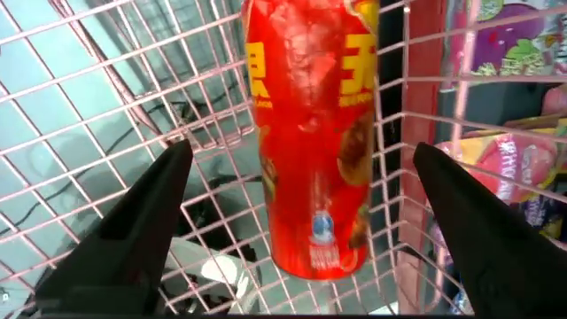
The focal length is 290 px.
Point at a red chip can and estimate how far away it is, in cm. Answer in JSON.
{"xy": [310, 132], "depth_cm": 13.1}
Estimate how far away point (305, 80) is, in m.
0.12
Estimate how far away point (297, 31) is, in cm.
11.3
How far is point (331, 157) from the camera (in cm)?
13.6
